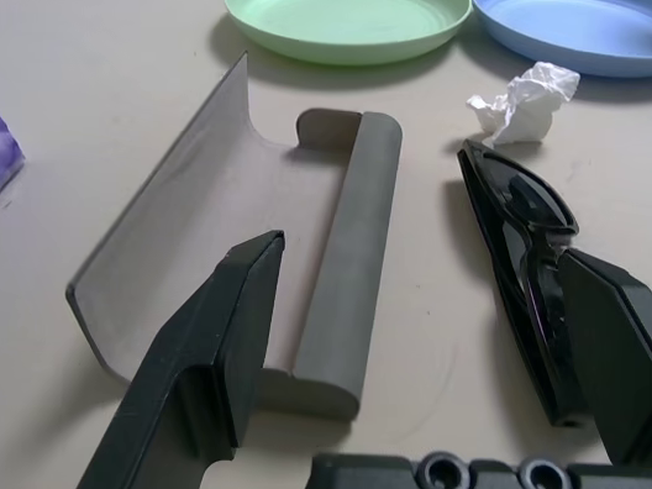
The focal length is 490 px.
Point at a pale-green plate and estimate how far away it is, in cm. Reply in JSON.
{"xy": [321, 10], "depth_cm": 40.7}
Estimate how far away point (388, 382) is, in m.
0.18
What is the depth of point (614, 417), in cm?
9.3
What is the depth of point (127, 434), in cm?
6.6
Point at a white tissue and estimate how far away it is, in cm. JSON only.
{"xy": [519, 115], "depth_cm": 27.2}
